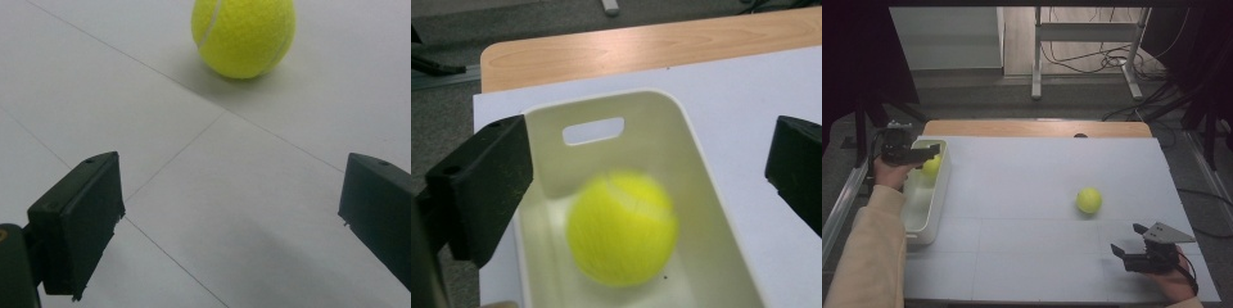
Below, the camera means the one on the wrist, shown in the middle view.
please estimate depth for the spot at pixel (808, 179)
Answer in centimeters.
7.5
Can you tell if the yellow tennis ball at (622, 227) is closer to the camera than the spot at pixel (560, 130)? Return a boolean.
True
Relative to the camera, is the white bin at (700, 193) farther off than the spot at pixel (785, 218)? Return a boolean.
False
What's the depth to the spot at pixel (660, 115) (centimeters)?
17.7
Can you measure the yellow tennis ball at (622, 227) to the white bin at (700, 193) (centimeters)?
4.8
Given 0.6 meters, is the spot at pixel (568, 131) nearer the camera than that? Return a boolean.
True
